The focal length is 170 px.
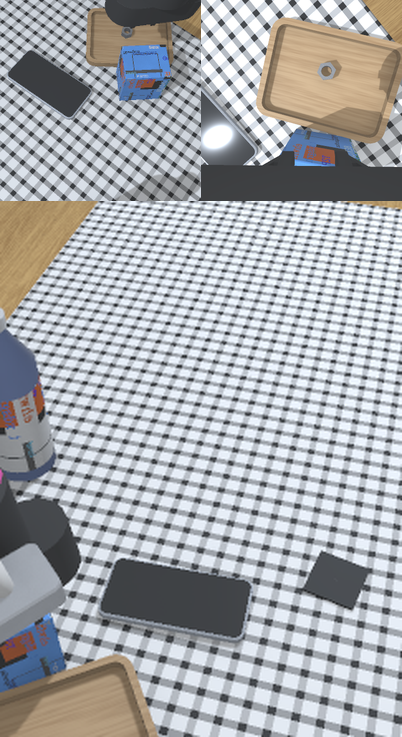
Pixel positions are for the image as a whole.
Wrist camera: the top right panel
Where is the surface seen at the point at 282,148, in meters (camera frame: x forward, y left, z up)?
(0.227, 0.025, -0.064)

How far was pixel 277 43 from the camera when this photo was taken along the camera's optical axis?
0.211 meters

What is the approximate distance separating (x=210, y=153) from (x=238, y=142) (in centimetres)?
4.4

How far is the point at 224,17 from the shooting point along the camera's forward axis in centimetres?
22.0

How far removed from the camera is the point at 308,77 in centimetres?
21.0

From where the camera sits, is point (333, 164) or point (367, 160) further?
point (367, 160)

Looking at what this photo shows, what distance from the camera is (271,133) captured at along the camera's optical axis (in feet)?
0.745

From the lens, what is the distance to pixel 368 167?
4.5 centimetres

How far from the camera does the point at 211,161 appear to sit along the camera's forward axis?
234 mm

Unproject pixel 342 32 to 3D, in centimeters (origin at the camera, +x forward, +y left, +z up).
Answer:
(18.9, -4.6, 7.7)

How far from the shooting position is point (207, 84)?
233 millimetres

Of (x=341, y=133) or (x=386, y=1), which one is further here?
(x=386, y=1)

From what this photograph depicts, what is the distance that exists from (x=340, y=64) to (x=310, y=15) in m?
0.070

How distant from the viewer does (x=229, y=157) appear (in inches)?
9.05

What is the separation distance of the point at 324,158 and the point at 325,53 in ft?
0.401

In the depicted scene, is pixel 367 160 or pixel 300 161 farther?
pixel 367 160

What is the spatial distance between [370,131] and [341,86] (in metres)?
0.066

